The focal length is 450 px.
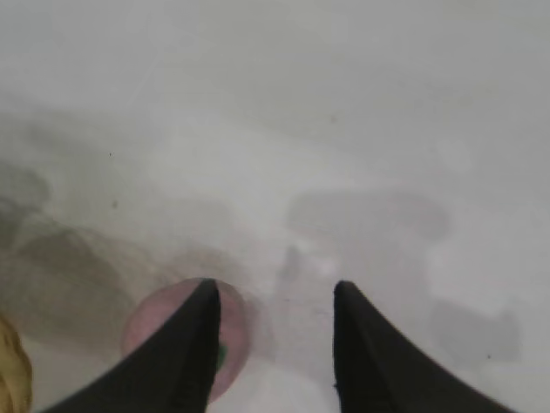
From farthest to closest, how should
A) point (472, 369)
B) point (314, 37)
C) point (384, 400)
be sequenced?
point (314, 37) → point (472, 369) → point (384, 400)

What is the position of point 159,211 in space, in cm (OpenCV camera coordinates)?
(-7.0, 0.3, 27.5)

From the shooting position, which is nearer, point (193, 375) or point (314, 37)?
point (193, 375)

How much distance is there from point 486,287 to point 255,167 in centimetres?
14.1

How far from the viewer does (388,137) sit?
0.25 meters

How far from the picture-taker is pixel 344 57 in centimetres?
26.3

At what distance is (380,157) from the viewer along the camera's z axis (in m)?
0.25

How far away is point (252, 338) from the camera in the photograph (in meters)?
0.25

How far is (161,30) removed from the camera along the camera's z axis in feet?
0.95

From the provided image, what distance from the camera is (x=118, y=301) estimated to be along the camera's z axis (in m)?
0.27

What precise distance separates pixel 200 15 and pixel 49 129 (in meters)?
0.12

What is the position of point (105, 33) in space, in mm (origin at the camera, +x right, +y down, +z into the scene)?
(-112, -115, 297)

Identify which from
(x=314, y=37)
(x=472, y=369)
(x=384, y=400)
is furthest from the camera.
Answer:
(x=314, y=37)

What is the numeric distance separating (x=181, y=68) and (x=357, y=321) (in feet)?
0.76

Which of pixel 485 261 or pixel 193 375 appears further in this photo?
pixel 485 261

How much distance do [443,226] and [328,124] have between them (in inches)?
3.37

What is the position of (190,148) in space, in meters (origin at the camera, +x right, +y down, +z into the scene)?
(-0.052, -0.036, 0.276)

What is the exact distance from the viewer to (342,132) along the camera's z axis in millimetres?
258

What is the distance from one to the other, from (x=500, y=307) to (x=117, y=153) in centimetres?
23.8

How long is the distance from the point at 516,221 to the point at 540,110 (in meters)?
0.06

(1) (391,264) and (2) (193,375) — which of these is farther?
(1) (391,264)

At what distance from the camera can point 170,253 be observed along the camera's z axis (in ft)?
0.89

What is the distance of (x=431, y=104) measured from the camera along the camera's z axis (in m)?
0.25
